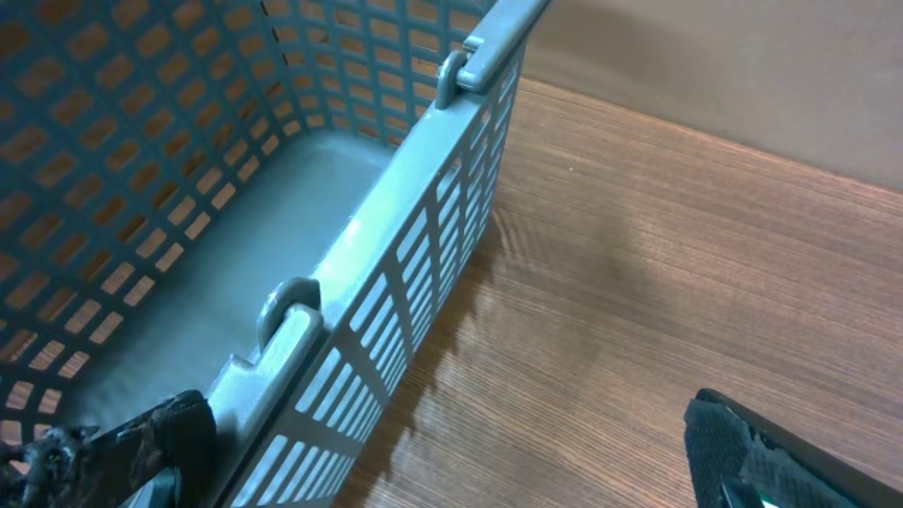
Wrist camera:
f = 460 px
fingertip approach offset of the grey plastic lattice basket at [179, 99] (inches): 11.7
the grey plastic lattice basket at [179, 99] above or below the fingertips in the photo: above
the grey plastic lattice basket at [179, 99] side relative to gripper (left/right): left
